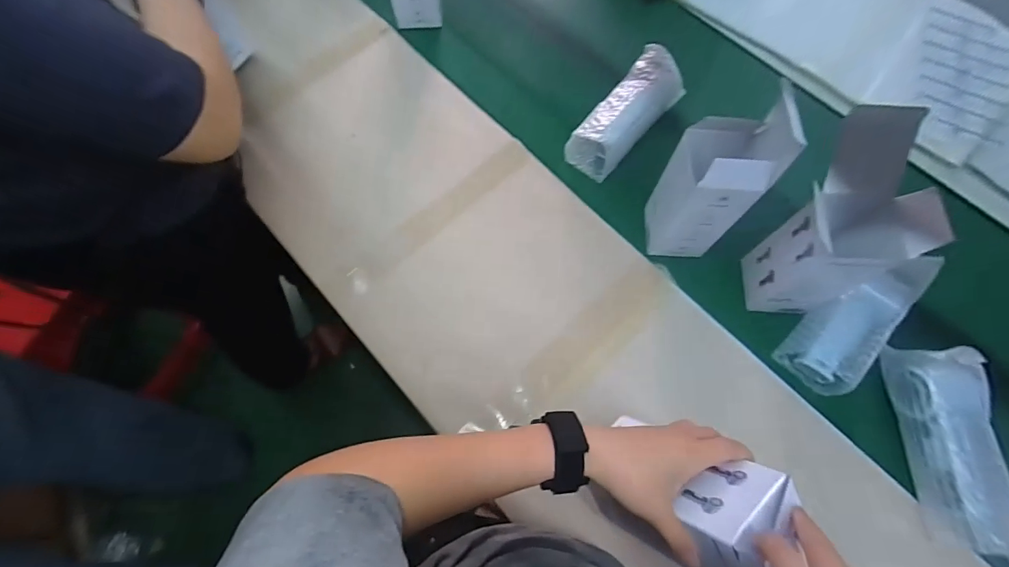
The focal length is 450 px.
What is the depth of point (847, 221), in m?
0.457
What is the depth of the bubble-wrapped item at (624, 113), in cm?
63.1
